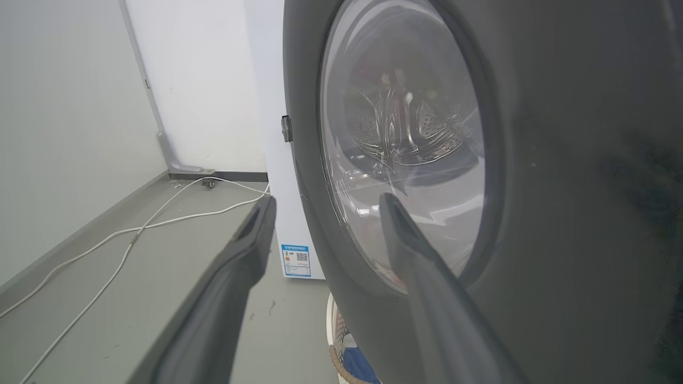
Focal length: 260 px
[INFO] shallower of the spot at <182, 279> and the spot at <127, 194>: the spot at <182, 279>
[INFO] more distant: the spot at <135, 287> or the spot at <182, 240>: the spot at <182, 240>
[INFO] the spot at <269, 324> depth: 620 mm
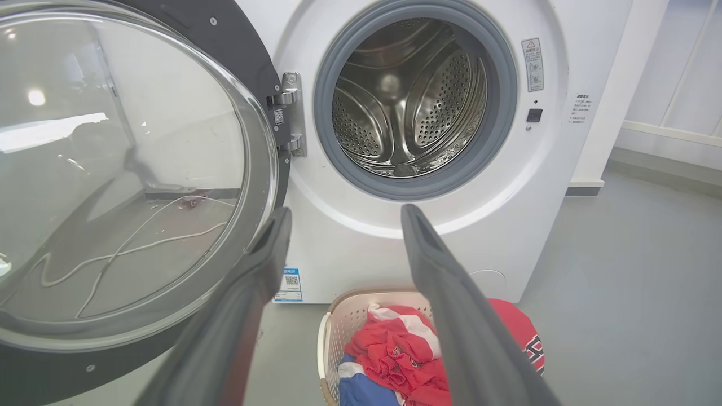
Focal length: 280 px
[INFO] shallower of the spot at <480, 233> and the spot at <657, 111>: the spot at <480, 233>
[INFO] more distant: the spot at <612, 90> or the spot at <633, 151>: the spot at <633, 151>
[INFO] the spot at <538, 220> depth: 551 mm
